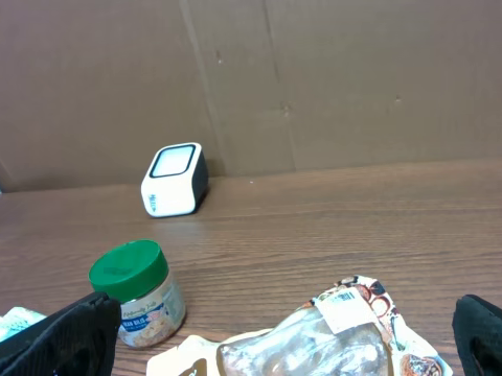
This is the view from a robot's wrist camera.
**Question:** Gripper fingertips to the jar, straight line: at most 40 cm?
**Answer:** Yes.

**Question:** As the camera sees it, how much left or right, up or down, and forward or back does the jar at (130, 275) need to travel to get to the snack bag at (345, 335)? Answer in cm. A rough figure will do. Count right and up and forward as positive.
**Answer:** +18, -4, -3

